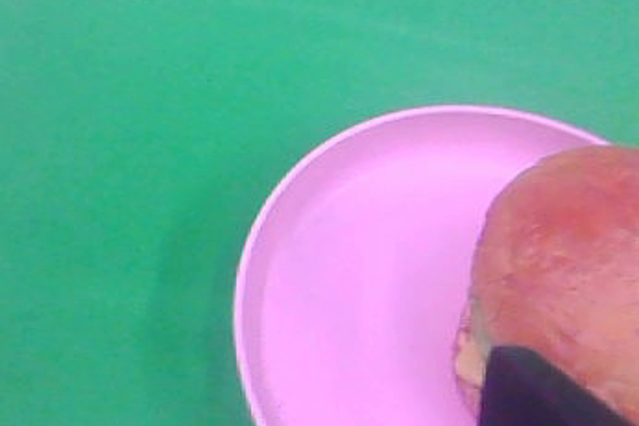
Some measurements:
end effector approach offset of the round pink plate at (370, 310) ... 224 millimetres
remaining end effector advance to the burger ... 148 millimetres
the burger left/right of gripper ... Right
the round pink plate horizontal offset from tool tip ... Right by 64 millimetres
